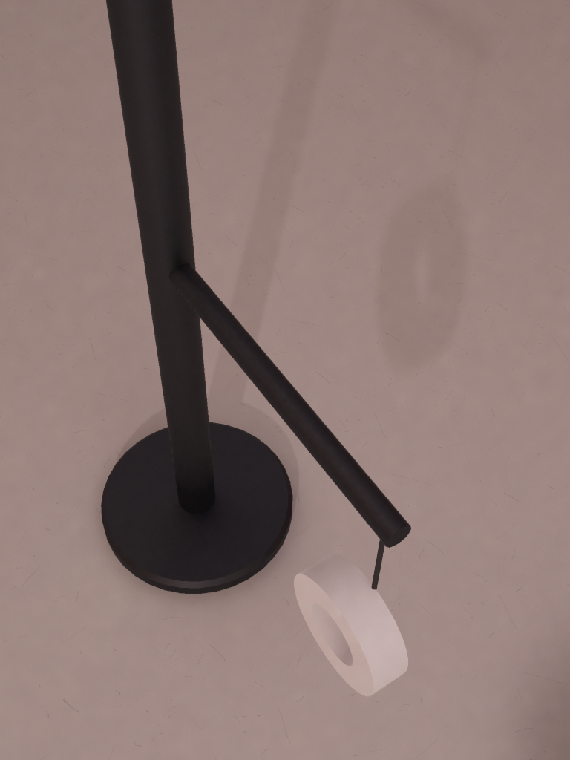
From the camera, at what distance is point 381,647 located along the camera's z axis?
1.429ft

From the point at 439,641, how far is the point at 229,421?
20.9 cm

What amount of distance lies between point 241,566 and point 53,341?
240 millimetres

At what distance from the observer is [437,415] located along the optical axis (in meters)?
0.716

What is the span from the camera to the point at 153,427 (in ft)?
2.320

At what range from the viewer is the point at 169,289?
0.480m

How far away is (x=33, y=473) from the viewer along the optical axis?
684 mm

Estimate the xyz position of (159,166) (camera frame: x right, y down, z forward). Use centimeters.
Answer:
(-5.2, -8.8, 42.0)

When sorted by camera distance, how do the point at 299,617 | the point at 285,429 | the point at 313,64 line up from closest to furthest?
the point at 299,617 < the point at 285,429 < the point at 313,64

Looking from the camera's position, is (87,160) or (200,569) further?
(87,160)

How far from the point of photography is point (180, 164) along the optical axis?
42.7cm

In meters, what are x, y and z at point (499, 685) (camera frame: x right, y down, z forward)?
(0.126, 0.180, 0.598)

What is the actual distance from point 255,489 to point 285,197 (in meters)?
0.293

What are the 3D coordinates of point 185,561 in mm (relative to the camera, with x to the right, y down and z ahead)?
(-62, 113, 630)

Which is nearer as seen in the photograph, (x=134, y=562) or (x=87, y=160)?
(x=134, y=562)

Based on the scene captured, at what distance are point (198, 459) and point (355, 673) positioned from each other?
186 millimetres

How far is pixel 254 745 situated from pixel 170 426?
0.187m

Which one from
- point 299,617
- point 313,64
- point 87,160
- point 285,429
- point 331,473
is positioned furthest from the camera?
point 313,64

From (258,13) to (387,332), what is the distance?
42.6cm

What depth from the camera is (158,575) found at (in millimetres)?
624

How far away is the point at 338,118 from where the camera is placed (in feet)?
2.995

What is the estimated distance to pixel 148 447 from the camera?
2.232 ft
